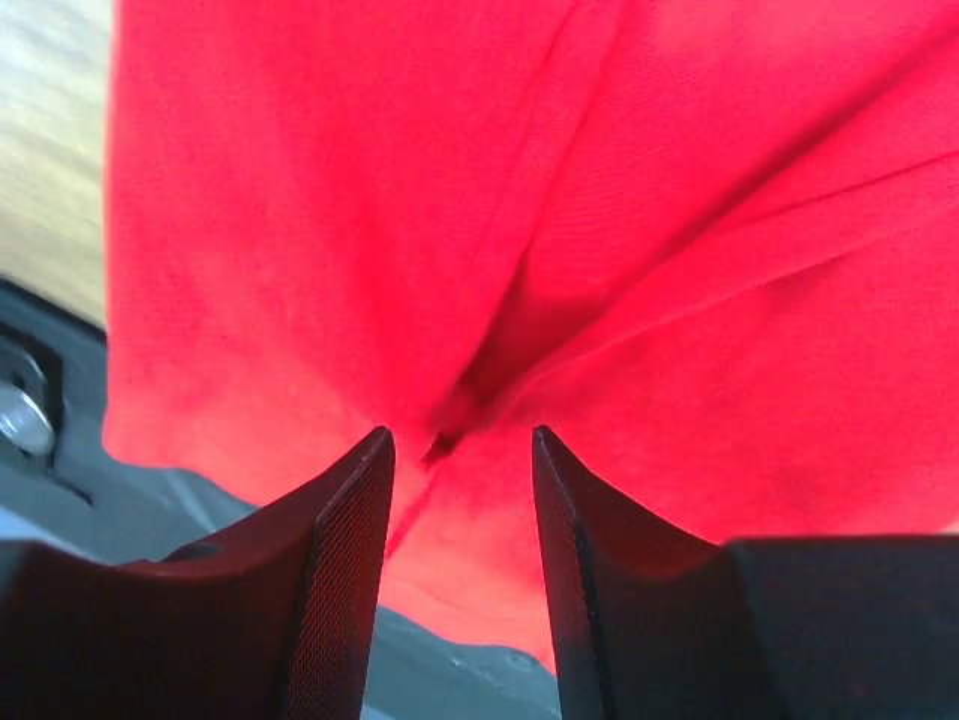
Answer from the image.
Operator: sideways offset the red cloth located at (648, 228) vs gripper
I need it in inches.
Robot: 1.7 in to the right
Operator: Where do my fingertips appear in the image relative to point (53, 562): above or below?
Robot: Above
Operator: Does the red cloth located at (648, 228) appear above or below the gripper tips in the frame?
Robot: Above
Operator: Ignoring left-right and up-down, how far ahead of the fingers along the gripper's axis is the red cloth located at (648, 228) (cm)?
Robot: Around 2.7 cm
